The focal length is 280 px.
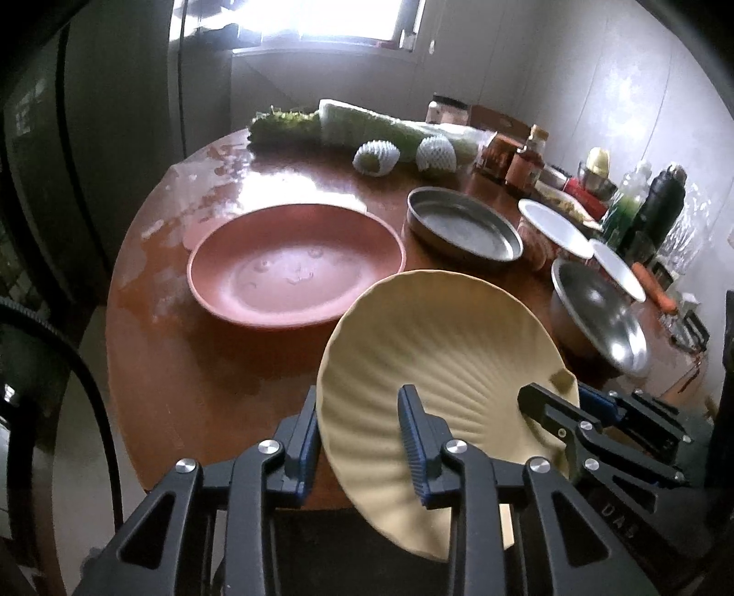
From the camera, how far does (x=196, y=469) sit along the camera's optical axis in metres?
0.06

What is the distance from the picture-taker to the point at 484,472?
0.07 m

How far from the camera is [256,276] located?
0.634 ft

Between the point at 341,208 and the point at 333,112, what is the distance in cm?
26.8

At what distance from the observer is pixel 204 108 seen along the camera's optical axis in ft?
2.24

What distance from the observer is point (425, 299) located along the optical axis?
156 millimetres

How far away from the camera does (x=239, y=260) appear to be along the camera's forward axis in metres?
0.20

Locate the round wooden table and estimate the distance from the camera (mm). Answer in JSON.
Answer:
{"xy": [193, 367], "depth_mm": 147}

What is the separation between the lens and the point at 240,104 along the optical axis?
0.95 m

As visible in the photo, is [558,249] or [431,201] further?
[431,201]

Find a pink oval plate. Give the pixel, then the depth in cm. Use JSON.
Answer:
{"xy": [294, 271], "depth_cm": 20.7}

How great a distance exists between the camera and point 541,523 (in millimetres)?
45

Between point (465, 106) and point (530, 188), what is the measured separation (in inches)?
10.43

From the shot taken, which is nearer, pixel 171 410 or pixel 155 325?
pixel 171 410

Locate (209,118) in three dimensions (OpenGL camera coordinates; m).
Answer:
(-0.598, 0.782, -0.755)

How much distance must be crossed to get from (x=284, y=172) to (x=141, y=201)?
74.0cm

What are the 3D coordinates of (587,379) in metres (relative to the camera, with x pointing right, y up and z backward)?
(0.201, -0.053, -0.191)

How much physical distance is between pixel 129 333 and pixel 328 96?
1.39m

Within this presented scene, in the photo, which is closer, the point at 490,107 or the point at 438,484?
the point at 438,484

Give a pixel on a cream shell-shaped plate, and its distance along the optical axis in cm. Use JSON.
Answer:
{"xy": [441, 349], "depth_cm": 15.4}
